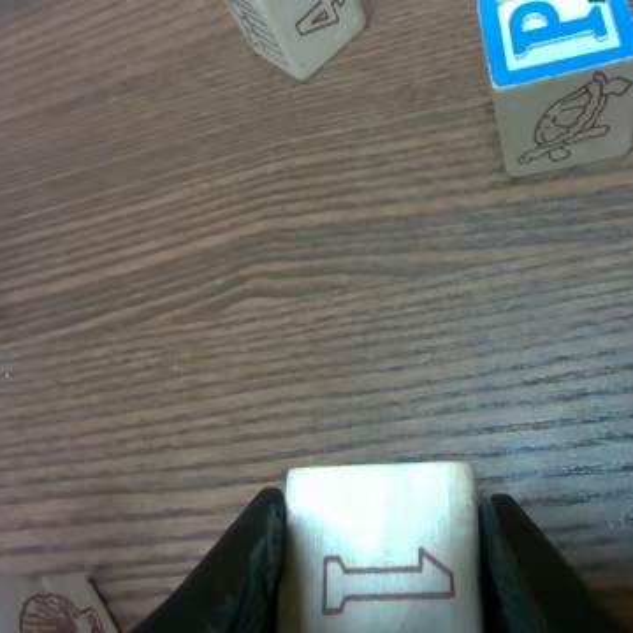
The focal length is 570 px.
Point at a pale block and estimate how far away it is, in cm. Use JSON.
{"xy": [382, 519], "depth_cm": 8.1}
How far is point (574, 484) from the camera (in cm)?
10.8
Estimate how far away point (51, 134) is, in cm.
19.8
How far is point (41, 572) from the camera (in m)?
0.129
